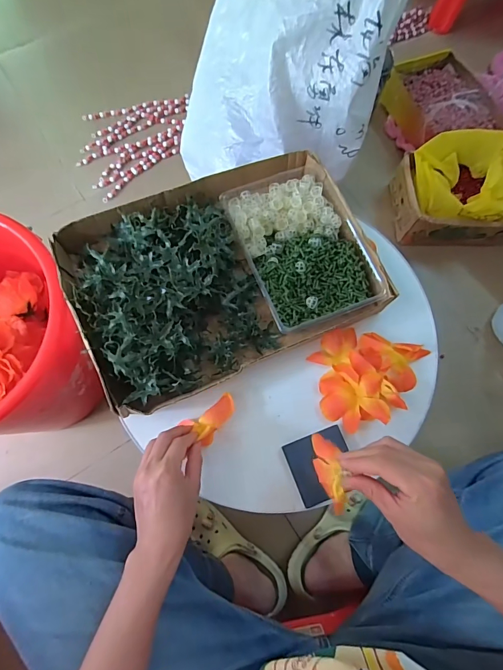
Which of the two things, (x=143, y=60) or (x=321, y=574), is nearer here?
(x=321, y=574)

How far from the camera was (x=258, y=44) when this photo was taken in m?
0.686

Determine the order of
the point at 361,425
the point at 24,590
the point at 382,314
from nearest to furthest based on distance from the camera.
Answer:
1. the point at 24,590
2. the point at 361,425
3. the point at 382,314

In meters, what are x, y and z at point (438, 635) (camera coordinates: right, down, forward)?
(0.211, 0.340, 0.418)

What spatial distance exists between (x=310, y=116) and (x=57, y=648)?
0.877m

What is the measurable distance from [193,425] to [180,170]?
2.479 ft

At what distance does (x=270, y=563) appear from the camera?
2.218 ft

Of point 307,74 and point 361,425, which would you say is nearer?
point 361,425

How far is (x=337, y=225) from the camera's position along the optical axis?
0.543m

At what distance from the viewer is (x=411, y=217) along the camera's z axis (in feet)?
2.872

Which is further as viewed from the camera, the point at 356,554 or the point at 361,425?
the point at 356,554

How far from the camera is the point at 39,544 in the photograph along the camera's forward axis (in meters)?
0.399

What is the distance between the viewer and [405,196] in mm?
894

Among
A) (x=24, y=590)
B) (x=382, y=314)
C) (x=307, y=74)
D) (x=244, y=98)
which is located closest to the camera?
(x=24, y=590)

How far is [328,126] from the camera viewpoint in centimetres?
73.0

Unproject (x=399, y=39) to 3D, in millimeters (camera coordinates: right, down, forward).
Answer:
(475, -951, 1187)

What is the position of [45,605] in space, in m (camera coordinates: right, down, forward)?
(-0.212, 0.278, 0.380)

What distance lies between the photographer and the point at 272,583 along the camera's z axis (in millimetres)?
647

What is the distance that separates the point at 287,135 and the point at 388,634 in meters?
0.806

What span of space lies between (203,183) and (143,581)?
512mm

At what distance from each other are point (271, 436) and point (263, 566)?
1.065 ft

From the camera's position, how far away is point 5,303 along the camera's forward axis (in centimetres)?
59.5

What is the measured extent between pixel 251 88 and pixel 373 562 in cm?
88.1
